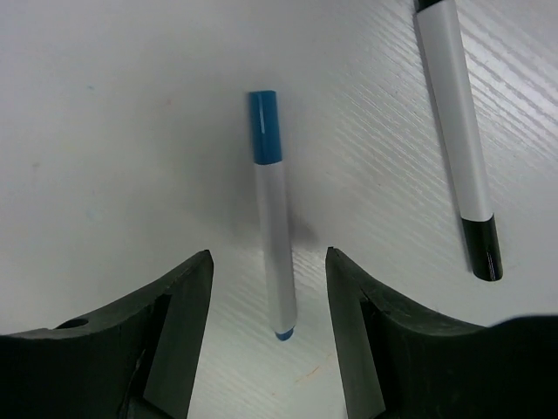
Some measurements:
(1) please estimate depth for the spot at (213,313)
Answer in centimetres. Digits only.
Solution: 18.9
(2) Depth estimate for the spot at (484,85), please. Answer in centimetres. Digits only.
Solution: 13.3
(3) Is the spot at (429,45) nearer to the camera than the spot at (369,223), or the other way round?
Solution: spot at (429,45)
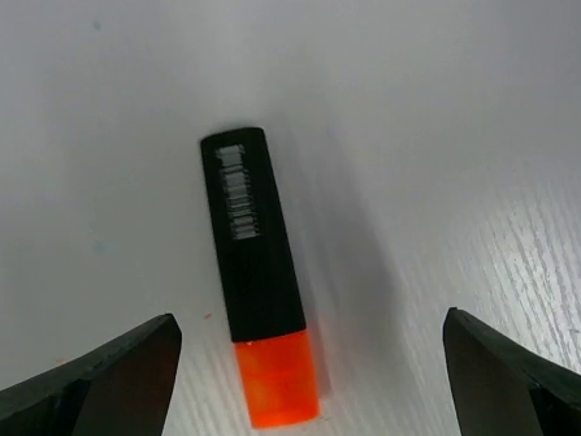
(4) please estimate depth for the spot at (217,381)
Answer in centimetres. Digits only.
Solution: 19.8
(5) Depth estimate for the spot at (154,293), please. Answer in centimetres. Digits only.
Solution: 20.2
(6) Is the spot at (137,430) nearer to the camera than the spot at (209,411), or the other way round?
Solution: spot at (137,430)
